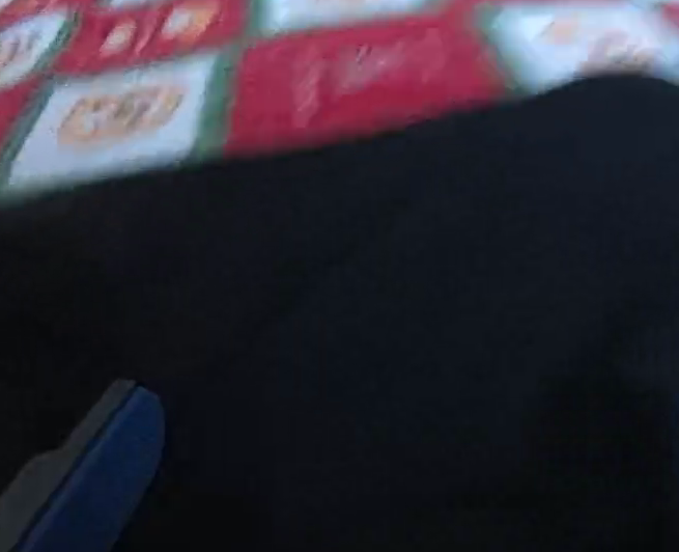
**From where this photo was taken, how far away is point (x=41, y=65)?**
284 mm

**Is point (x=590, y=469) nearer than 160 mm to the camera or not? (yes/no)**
Yes

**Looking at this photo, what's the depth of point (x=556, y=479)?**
107 mm

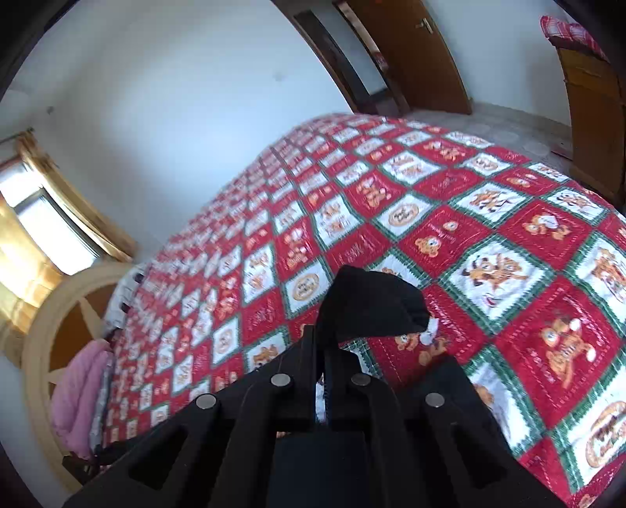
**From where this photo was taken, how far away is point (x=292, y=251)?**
486 mm

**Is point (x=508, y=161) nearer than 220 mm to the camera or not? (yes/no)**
No

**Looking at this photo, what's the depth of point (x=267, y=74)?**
1657 mm

